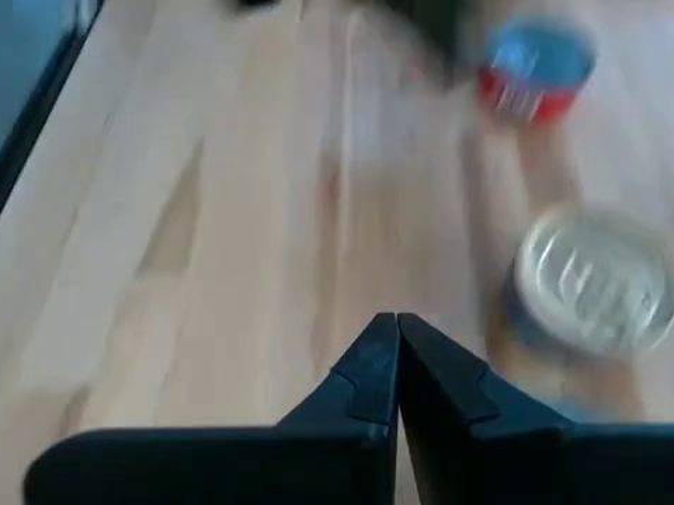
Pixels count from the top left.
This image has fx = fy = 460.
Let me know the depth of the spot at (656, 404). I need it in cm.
The camera is 24.4 centimeters from the spot at (656, 404).

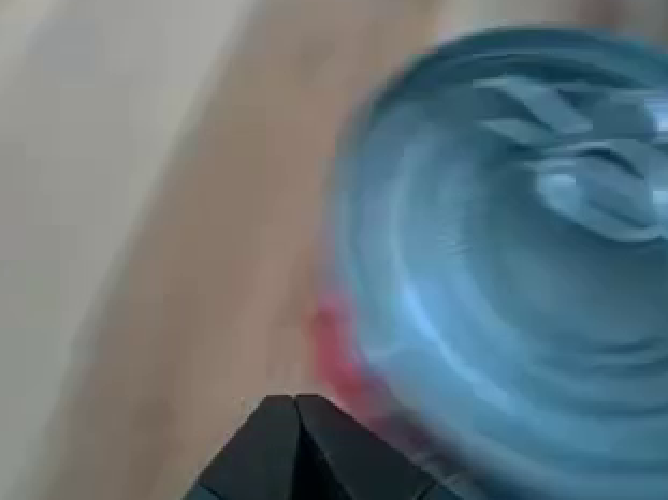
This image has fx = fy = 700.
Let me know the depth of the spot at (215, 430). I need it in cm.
The camera is 12.0 centimeters from the spot at (215, 430).

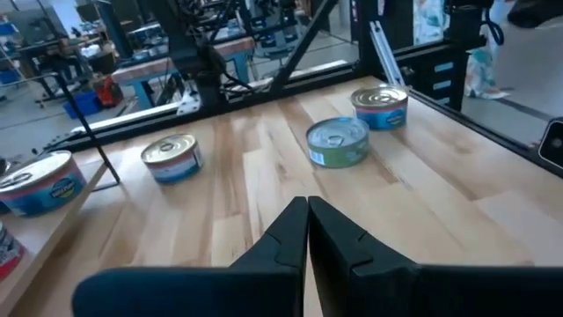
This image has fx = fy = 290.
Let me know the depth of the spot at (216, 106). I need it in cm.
The camera is 62.9 centimeters from the spot at (216, 106).

